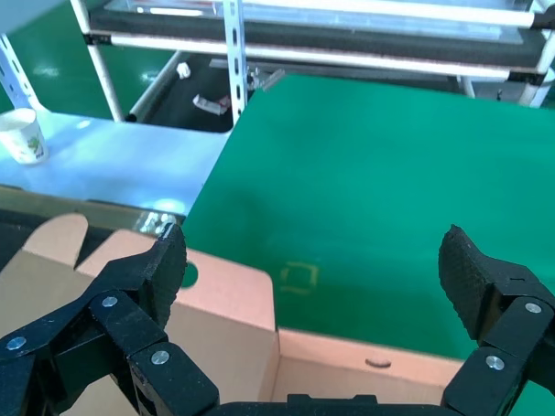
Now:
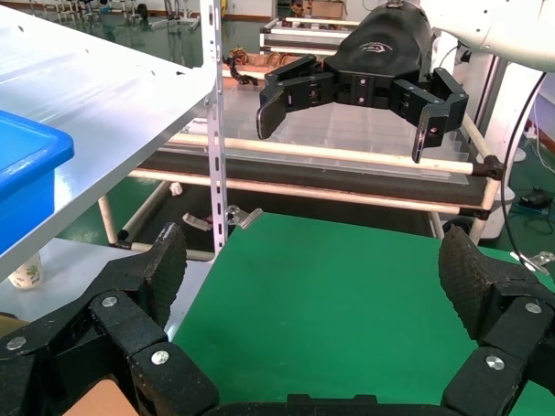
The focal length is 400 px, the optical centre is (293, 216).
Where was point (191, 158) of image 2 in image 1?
[199, 21]
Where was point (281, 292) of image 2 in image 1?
[313, 153]
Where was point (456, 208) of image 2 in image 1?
[506, 71]
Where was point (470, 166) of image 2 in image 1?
[530, 17]
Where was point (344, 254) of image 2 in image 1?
[383, 115]
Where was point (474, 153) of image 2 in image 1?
[533, 5]
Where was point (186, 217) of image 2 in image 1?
[197, 99]
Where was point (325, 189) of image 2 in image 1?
[354, 53]
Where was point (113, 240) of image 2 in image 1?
[120, 121]
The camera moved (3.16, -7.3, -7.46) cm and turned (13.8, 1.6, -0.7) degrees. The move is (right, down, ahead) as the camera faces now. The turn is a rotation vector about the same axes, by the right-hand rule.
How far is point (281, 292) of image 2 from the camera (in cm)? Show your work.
In image 1: (313, 153)
Lens distortion: small
Without the rotation = (313, 153) rotated by (-13.8, -1.6, 0.7) degrees = (302, 250)
Shift in y = 250 - 292 = -42 px
Pixels from centre = 250 - 216 = 34 px
Depth = (focal length * move down - pixels from centre * move ahead) / shift = (400 * (-7.3) - 34 * (-7.46)) / (-42) = (-2920 - (-253.64)) / (-42) = -2666.36 / (-42) = 63.5 cm
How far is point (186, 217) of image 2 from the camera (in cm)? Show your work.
In image 1: (197, 99)
Lens distortion: small
Without the rotation = (197, 99) rotated by (-13.8, -1.6, 0.7) degrees = (190, 197)
Shift in y = 197 - 217 = -20 px
Pixels from centre = 197 - 216 = -19 px
Depth = (focal length * move down - pixels from centre * move ahead) / shift = (400 * (-7.3) - (-19) * (-7.46)) / (-20) = (-2920 - 141.74) / (-20) = -3061.74 / (-20) = 153.1 cm
